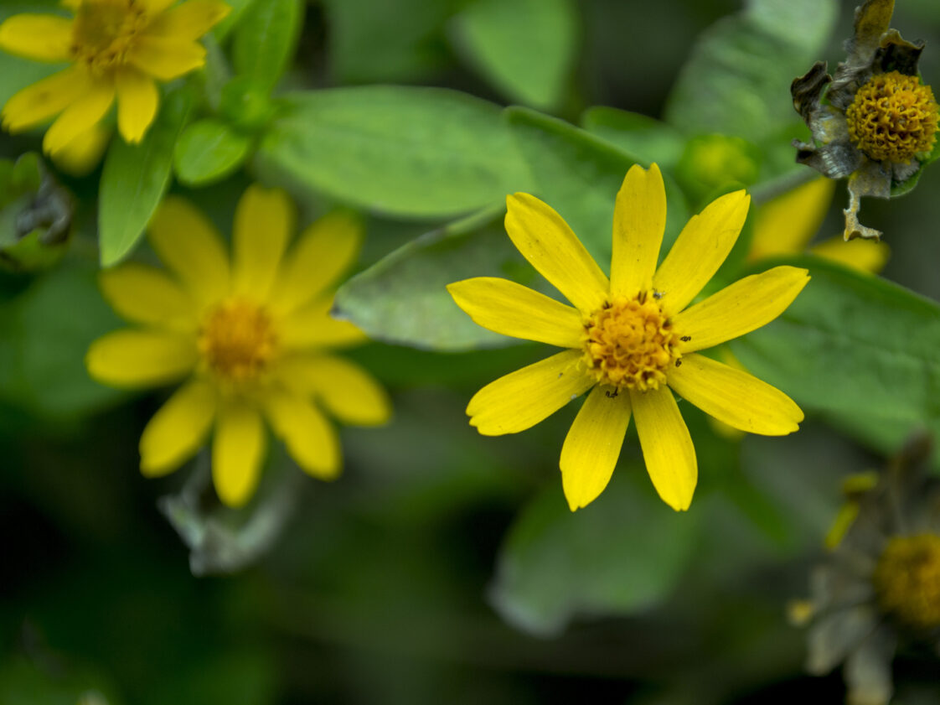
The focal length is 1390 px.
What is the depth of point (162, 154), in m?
0.105
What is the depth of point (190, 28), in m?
0.102
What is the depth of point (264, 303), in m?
0.125
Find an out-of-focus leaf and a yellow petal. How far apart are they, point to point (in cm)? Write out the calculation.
Out-of-focus leaf: at (394, 149), depth ≈ 11.2 cm
Yellow petal: at (739, 308), depth ≈ 9.6 cm
Difference across the image ≈ 2.8 cm
Depth difference = 11.2 - 9.6 = 1.6 cm
Total distance = sqrt(difference across the image^2 + depth difference^2) = sqrt(2.8^2 + 1.6^2) = 3.2 cm
